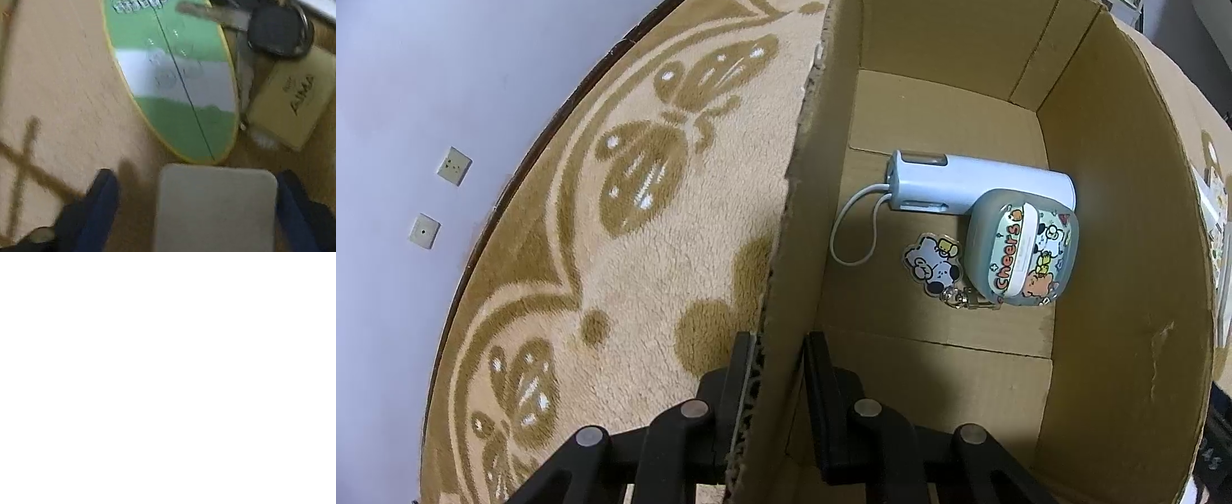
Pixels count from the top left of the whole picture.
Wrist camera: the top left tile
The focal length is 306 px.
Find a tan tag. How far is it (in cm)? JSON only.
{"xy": [298, 95], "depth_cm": 13.3}
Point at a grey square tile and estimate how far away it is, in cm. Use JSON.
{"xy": [215, 231], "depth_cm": 10.5}
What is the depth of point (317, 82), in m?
0.133
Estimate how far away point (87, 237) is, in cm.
8.1
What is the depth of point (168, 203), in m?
0.110
